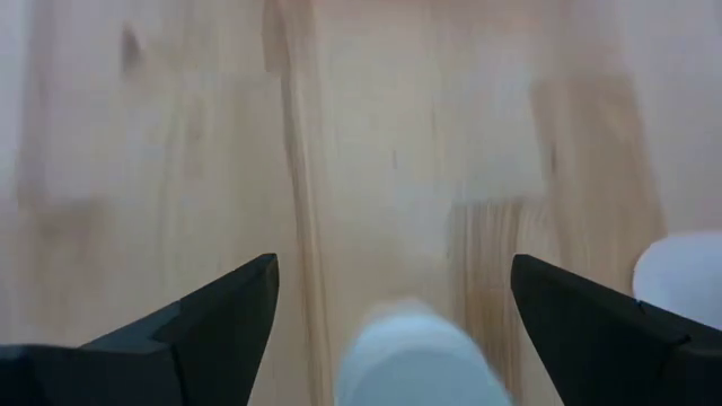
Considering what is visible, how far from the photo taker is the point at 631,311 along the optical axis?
69 mm

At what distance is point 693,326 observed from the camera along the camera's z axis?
0.065 meters

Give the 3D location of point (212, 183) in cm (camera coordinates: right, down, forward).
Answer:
(-8.3, -1.3, 19.9)

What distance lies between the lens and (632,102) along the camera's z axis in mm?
206

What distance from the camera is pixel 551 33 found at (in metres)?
0.217

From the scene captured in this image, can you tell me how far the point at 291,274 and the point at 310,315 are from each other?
2.3cm

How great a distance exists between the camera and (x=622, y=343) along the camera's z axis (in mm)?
67

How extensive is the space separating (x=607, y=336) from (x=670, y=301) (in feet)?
0.506

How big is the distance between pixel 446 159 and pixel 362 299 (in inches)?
3.44

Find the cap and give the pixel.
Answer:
(412,358)

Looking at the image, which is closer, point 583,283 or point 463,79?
point 583,283

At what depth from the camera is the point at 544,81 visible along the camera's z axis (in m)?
0.210

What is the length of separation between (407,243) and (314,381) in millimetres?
82

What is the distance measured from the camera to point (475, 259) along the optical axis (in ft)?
0.615

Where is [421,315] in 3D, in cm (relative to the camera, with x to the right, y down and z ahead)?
(2.8, 5.4, 18.2)

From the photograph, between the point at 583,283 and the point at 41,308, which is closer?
the point at 583,283

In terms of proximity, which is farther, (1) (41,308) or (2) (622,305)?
(1) (41,308)

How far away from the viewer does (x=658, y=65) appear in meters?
0.212
